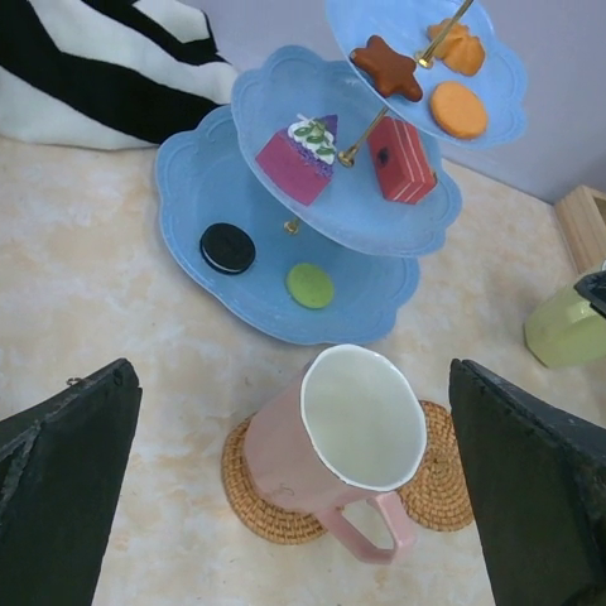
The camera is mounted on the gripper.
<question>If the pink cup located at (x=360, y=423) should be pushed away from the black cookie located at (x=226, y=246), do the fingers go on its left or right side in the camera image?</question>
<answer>left</answer>
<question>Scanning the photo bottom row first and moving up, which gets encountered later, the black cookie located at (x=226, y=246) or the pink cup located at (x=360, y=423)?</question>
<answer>the black cookie</answer>
